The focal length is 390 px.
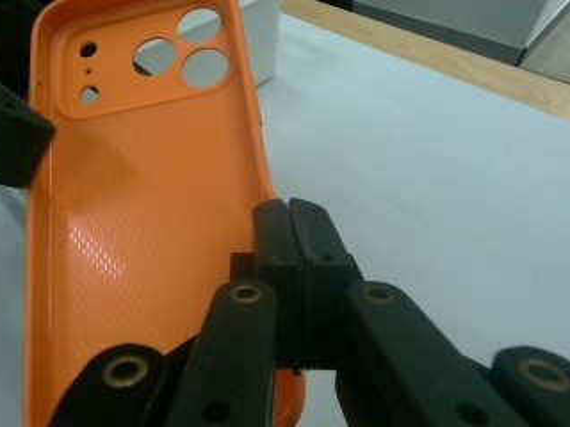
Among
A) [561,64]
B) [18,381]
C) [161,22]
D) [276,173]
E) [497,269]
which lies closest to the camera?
[161,22]

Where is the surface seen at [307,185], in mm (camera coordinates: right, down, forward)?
(18, -23, 324)

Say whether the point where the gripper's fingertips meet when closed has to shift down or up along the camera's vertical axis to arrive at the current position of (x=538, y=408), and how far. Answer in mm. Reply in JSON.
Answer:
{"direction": "down", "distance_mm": 19}

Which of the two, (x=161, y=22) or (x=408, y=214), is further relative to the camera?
(x=408, y=214)

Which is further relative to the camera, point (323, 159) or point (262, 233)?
point (323, 159)

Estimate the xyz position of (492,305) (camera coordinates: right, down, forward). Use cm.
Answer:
(13.1, 5.8, 25.7)

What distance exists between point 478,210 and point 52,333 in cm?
29.2

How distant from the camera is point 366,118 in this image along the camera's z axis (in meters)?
0.380

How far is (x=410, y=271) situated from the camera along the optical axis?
0.272m

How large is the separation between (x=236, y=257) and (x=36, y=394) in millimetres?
80

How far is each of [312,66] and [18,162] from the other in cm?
36.1

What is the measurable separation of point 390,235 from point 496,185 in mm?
104

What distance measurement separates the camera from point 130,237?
0.484ft

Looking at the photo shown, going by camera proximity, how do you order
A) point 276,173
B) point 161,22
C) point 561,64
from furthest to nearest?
point 561,64, point 276,173, point 161,22

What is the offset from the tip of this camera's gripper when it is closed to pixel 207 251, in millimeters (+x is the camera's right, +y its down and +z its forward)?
(-27, 8, 27)

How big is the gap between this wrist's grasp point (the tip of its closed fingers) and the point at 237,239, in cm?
3.2

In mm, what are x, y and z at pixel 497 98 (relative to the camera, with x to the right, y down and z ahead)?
(208, -113, 399)

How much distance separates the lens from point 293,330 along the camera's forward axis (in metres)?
0.079

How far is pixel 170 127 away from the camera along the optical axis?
6.58 inches

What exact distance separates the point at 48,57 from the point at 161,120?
0.070 m

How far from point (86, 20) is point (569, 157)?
37.6cm

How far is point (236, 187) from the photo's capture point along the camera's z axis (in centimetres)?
15.2

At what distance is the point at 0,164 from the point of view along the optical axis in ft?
0.437

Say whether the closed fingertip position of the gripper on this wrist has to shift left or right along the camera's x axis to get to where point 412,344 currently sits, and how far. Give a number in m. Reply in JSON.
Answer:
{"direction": "right", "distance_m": 0.020}

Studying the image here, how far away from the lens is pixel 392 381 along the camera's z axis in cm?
5.5

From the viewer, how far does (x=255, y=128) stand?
0.470ft

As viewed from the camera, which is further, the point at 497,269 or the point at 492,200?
the point at 492,200
